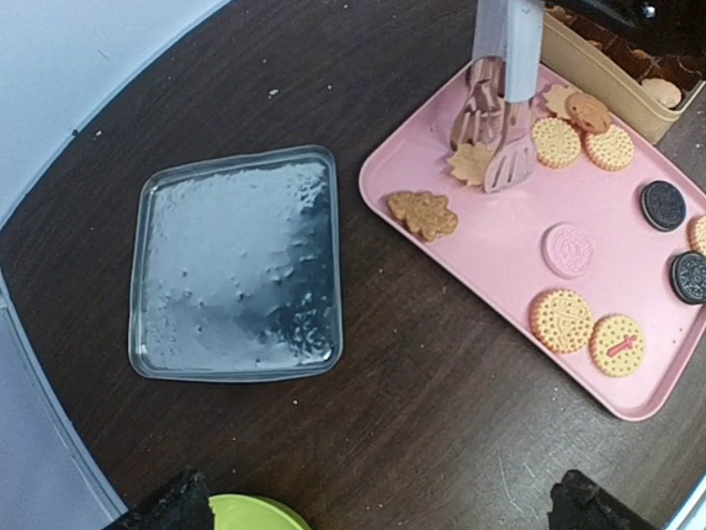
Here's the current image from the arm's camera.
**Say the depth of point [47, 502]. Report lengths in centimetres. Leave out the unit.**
26.2

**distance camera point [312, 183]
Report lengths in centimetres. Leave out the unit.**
33.9

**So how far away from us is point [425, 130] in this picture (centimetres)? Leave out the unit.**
33.9

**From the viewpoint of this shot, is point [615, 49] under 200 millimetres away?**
No.

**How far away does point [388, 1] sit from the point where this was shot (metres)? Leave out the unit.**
0.396

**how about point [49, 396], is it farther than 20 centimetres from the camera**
Yes.

